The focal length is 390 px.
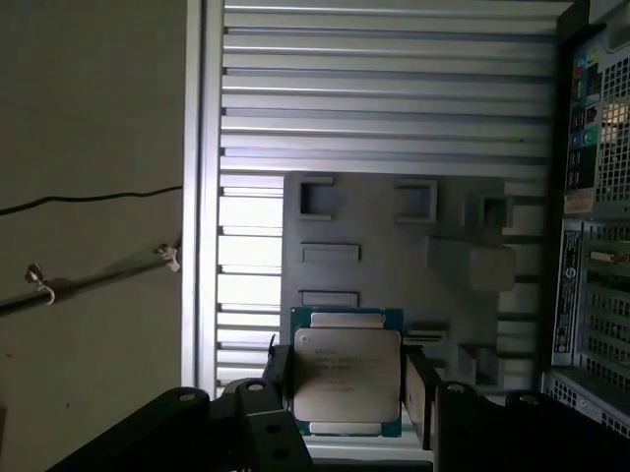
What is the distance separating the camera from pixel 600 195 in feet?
1.04

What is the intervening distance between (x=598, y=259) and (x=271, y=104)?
1.101ft

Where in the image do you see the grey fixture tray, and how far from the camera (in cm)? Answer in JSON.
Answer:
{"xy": [374, 245], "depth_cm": 38.5}

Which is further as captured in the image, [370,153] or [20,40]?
[20,40]

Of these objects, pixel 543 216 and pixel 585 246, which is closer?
pixel 585 246

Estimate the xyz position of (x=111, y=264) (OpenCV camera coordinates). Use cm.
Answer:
(-64.7, 7.4, 122.5)

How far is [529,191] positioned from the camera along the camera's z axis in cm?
38.6

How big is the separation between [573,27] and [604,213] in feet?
0.56

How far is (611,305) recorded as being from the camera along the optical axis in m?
0.33

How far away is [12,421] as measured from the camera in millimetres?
1272

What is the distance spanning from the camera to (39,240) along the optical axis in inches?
48.23

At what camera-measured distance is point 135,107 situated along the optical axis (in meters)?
1.20

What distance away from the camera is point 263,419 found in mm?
98

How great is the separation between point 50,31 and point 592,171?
58.55 inches

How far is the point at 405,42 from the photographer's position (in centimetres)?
38.1

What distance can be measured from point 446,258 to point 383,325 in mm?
179

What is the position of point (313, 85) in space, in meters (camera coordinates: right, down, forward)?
(-0.002, -0.155, 0.385)

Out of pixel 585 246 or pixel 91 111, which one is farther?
pixel 91 111
